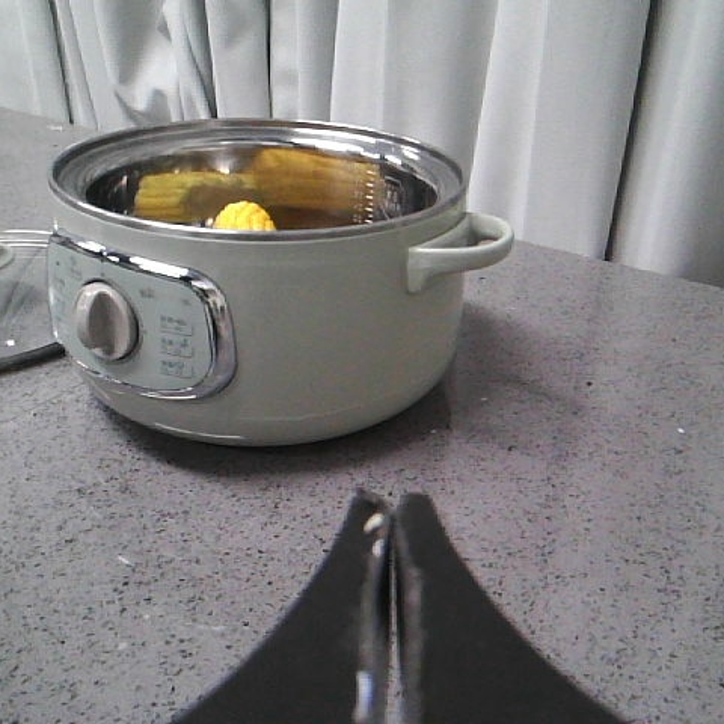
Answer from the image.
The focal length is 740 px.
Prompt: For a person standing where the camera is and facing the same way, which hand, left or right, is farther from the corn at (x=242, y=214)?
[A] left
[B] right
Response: [B]

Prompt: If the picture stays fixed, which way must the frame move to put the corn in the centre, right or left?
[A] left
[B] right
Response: [A]

